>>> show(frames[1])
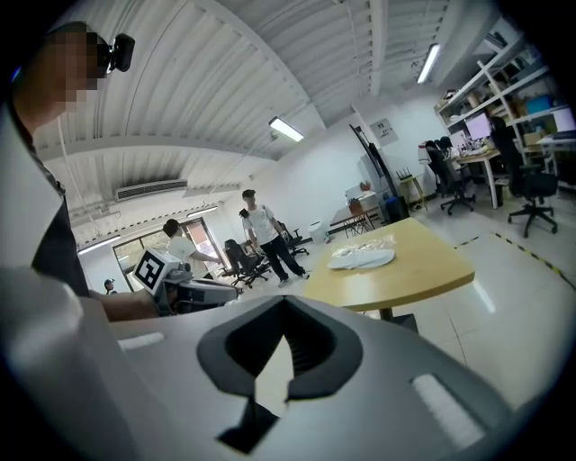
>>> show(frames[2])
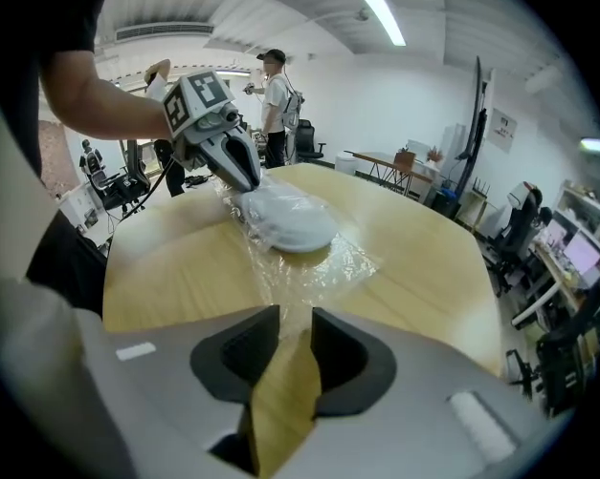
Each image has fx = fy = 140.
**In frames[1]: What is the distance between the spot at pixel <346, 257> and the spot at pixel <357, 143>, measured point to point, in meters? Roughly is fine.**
3.6 m

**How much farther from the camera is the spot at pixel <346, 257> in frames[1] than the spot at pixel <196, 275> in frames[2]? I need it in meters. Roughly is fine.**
0.5 m

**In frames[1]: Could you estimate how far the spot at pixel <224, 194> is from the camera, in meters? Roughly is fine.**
4.8 m

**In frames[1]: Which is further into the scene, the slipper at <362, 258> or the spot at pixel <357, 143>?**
the spot at pixel <357, 143>

